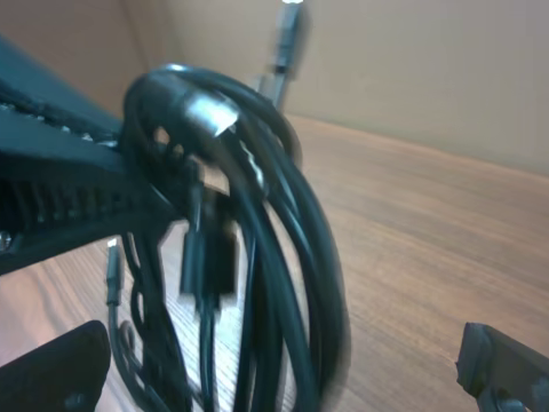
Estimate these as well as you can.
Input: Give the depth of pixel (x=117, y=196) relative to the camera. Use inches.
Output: The camera is 5.1 in from pixel (x=117, y=196).
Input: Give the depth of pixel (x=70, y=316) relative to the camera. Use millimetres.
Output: Approximately 506 mm.
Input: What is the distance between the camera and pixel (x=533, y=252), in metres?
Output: Maybe 0.462 m.
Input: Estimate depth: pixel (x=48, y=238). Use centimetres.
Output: Maybe 12.5 cm.
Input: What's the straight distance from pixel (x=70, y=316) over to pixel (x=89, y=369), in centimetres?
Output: I'd say 49.1 cm.
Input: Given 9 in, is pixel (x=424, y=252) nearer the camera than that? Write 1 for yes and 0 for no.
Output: 0
